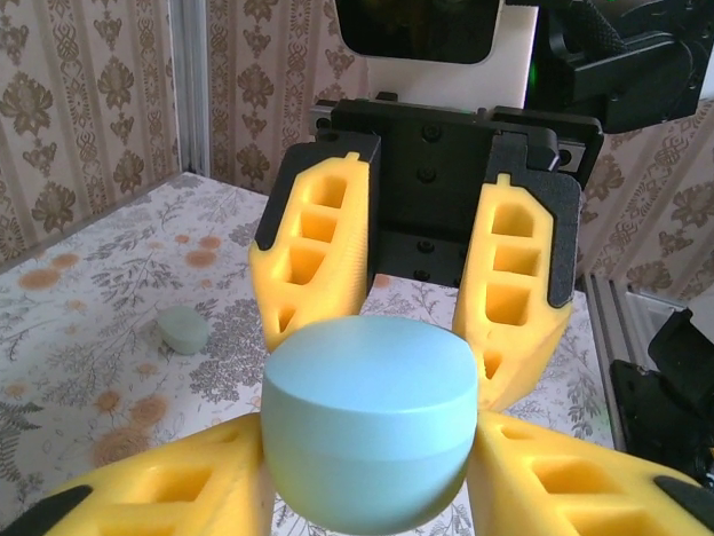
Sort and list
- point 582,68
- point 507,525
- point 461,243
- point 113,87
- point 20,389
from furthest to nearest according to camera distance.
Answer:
point 113,87
point 20,389
point 582,68
point 461,243
point 507,525

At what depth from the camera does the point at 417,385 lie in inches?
2.72

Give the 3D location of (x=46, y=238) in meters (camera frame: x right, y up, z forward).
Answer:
(-0.425, 0.040, 0.608)

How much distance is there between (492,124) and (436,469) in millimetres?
104

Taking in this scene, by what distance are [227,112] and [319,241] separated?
0.751m

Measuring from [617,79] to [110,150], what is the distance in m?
0.685

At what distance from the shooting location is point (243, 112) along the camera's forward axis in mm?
782

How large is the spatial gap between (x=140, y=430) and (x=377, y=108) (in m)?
0.369

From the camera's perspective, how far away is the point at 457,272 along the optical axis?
0.169 metres

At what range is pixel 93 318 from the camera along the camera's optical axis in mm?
483

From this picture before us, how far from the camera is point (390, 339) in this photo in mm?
85

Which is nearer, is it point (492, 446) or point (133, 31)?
point (492, 446)

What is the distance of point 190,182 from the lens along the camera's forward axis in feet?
2.524

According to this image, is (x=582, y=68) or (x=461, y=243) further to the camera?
(x=582, y=68)

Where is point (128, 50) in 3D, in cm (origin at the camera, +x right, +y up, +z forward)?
(-33.1, 31.5, 64.6)

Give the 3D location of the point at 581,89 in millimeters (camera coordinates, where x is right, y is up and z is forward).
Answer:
(99, 78, 193)

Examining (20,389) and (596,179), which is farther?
(596,179)

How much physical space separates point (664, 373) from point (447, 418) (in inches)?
18.22

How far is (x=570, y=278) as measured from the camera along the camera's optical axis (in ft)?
0.350

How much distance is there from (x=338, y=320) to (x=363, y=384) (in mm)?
28

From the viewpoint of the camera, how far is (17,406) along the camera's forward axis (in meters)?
0.389

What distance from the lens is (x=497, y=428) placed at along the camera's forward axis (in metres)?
0.075

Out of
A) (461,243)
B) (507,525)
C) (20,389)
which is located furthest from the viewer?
(20,389)
